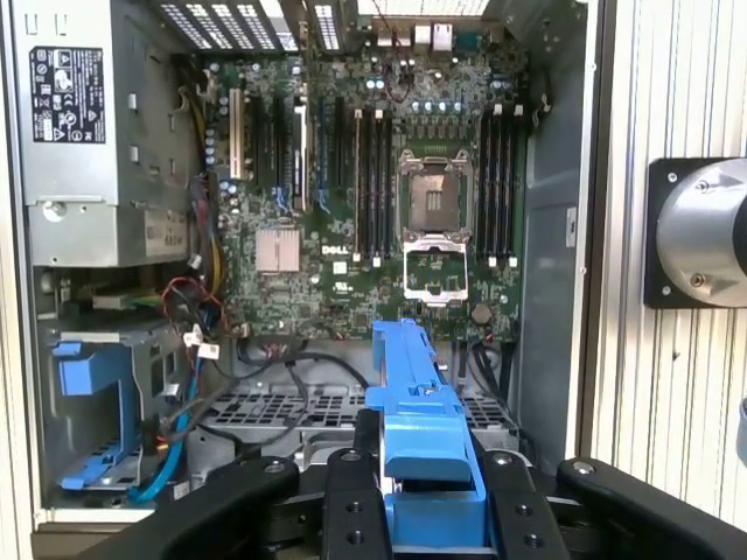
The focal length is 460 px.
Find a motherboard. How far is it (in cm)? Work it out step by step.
Location: (367, 166)
Edges: (220, 189), (523, 189)
Apparent size = 523 - 220 = 303 px
True size ≈ 30.9 cm
Distance = focal length × true size / apparent size = 460 × 30.9 / 303 = 46.9 cm
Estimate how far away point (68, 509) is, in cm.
34.0
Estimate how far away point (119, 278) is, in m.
0.415
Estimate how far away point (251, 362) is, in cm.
48.8
